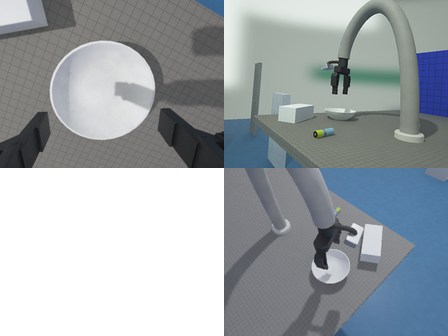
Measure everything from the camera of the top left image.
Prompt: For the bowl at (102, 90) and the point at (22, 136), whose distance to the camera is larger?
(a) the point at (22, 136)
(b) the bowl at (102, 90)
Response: (b) the bowl at (102, 90)

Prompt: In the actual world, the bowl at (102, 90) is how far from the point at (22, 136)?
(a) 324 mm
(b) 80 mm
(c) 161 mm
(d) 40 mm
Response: (c) 161 mm

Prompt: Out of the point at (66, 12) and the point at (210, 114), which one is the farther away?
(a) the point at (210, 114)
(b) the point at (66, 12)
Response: (a) the point at (210, 114)

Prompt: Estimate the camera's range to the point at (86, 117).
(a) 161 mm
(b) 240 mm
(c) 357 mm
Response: (b) 240 mm

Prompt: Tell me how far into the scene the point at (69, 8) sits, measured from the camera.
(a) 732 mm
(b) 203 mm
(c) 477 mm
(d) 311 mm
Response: (b) 203 mm

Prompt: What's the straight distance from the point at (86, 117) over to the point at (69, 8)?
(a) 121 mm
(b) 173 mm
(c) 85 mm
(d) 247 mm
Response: (b) 173 mm

